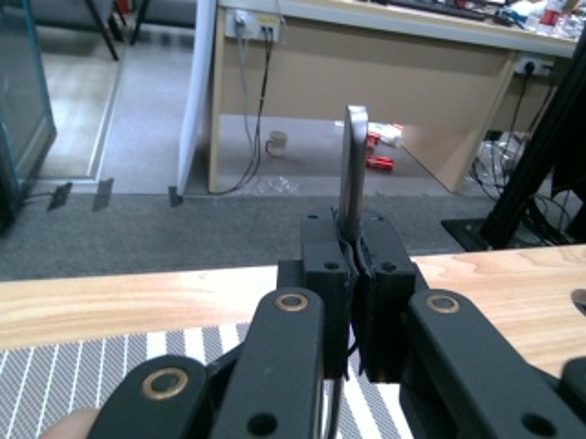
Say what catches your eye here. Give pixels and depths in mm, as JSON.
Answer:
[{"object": "fork", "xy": [354, 165], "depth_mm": 90}]

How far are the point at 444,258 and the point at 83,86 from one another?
2.460 meters

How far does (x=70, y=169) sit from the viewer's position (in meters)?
1.581

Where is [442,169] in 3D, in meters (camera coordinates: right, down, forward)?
(0.764, -0.258, 2.003)

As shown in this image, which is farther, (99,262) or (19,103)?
(19,103)

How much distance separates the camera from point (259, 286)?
1.004 ft

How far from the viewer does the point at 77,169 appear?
1589mm

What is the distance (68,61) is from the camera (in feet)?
8.430

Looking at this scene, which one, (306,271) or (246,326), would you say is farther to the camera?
(246,326)

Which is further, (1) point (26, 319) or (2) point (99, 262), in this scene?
(2) point (99, 262)

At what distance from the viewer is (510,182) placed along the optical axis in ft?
4.788

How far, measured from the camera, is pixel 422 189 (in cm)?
189.6

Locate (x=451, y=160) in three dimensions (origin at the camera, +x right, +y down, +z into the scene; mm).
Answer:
(788, -296, 1943)

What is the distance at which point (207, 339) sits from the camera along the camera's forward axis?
259 millimetres

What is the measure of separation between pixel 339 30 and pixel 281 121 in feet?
3.333

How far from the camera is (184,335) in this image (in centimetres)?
25.9

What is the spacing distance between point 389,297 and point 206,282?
9.42 inches

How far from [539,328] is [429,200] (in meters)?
1.574
